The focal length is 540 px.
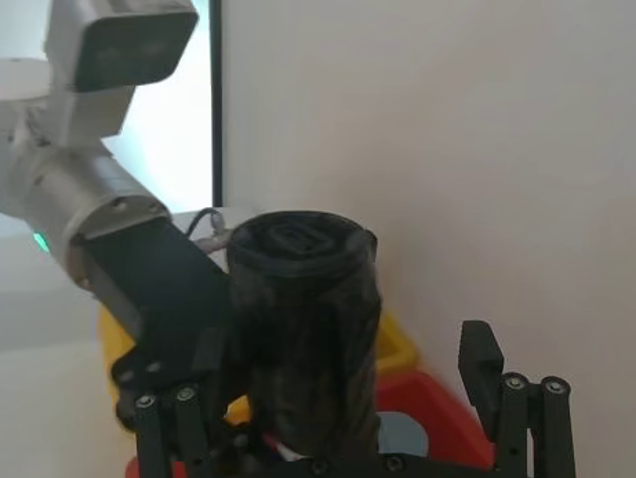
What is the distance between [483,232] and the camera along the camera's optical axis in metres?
0.376

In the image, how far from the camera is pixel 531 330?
34.5 centimetres

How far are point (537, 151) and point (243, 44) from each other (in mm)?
576

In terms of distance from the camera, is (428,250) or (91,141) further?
(428,250)

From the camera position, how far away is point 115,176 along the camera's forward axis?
0.263 metres

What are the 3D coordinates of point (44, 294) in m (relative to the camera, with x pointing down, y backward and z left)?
(0.062, -0.598, 0.301)

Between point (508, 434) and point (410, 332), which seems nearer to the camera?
point (508, 434)

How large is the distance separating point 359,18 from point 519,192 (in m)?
0.240

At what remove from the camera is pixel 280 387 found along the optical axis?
6.78 inches

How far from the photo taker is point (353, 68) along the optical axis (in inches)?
19.98

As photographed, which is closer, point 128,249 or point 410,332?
point 128,249

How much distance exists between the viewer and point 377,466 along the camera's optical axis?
0.365 ft

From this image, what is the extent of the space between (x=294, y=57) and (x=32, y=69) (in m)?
0.365

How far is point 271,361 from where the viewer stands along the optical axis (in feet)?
0.555

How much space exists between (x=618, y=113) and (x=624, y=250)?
69 mm

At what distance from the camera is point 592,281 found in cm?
29.5

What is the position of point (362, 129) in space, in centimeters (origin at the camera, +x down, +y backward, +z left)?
(-10.3, -51.1, -4.2)
